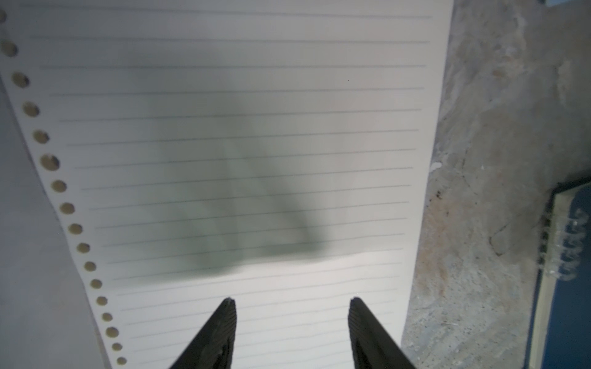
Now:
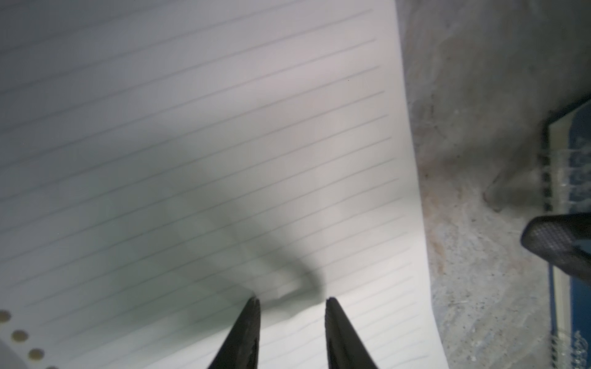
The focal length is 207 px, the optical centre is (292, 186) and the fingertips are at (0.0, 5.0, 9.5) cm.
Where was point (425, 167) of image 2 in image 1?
[447, 206]
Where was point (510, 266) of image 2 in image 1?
[499, 303]
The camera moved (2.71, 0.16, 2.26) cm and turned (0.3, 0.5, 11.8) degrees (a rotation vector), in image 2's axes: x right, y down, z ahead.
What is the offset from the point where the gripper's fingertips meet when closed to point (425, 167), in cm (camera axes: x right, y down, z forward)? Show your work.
In image 1: (447, 206)
Lens distortion: small
Corrected for the turn = (447, 206) rotated by (-0.3, -0.5, -11.8) degrees = (445, 175)
Shift in x = 445 - 425 = 20 px
Pixels from centre = 445 - 292 = 153 px
Depth = (focal length × move right - pixels from centre × move ahead) / shift = (207 × 2.71 - 153 × 2.26) / 20 = (560.97 - 345.78) / 20 = 215.19 / 20 = 10.8 cm
Right of the camera = (x - centre x) × depth / focal length = (425 - 292) × 10.8 / 207 = 6.9 cm
Down from the camera = (y - centre y) × depth / focal length = (167 - 186) × 10.8 / 207 = -1.0 cm
Offset = (right, down, depth) - fingertips = (6.9, -1.0, 10.8) - (0.0, 5.0, 9.5) = (6.9, -6.0, 1.3) cm
Would the fingertips close on that exact spot? no
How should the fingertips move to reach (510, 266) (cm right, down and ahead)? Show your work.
In image 1: (499, 303)
Lens distortion: small
Corrected for the turn = (499, 303) rotated by (-0.3, -0.5, -11.8) degrees = (515, 259)
Shift in y = 259 - 266 = -7 px, too small to triangulate
Depth by eye ≈ 13.0 cm
Right of the camera ≈ 13.7 cm
Down from the camera ≈ 4.7 cm
Offset = (right, down, depth) - fingertips = (13.7, 4.7, 13.0) - (0.0, 5.0, 9.5) = (13.7, -0.3, 3.5) cm
Would the fingertips close on that exact spot? no
